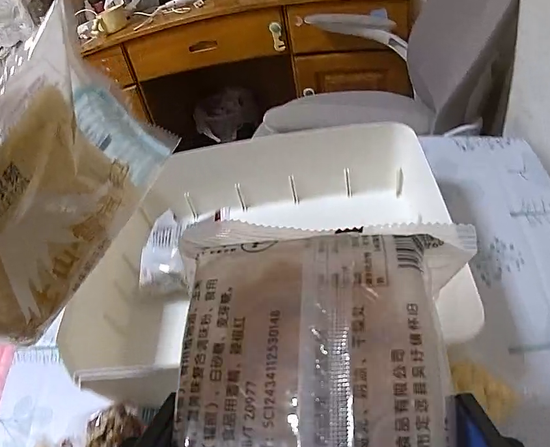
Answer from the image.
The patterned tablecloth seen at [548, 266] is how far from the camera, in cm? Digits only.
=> 33.4
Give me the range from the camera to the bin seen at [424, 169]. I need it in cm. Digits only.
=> 33.9
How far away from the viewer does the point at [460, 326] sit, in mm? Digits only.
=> 254
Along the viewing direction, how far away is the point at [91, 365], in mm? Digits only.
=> 305
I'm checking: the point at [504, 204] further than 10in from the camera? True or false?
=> true
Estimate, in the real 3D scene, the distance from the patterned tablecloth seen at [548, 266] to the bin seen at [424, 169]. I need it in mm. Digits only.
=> 167
